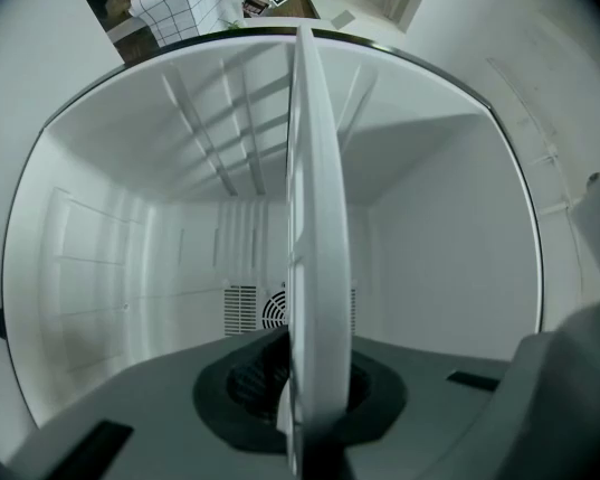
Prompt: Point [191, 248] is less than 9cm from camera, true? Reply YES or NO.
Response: NO.

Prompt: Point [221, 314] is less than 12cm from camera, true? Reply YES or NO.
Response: NO.

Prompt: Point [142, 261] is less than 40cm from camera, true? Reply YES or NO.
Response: YES.

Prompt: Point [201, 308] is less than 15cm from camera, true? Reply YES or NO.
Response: NO.

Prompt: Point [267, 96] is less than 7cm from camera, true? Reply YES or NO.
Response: NO.

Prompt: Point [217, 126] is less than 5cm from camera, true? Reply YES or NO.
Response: NO.

